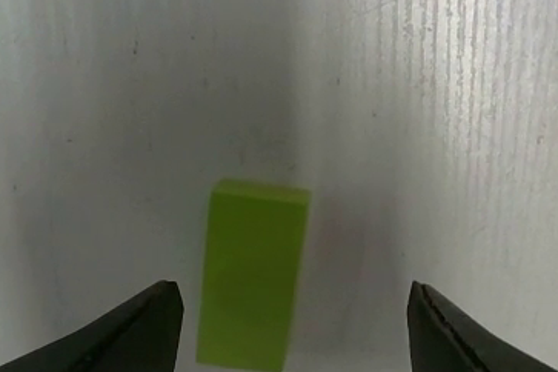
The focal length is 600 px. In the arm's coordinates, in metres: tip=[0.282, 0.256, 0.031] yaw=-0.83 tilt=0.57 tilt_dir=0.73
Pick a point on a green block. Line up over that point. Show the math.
Green block: pixel (254, 240)
Where the gripper would land: (294, 280)
Offset right in the image ~ -0.010 m
Offset up in the image ~ 0.012 m
Image right, in the arm's axes = (cos(yaw), sin(yaw)) = (cos(-0.83), sin(-0.83)) = (0.675, -0.738)
Image up, in the arm's axes = (-sin(yaw), cos(yaw)) = (0.738, 0.675)
Move = offset right * image right + offset up * image up = -0.010 * (0.675, -0.738) + 0.012 * (0.738, 0.675) = (0.002, 0.015) m
Goal = tip + move = (0.282, 0.256) + (0.002, 0.015) = (0.284, 0.271) m
Distance to move = sqrt(0.002**2 + 0.015**2) = 0.015 m
Lined up before moving (within 0.02 m)? 0.015 < 0.02, so yes
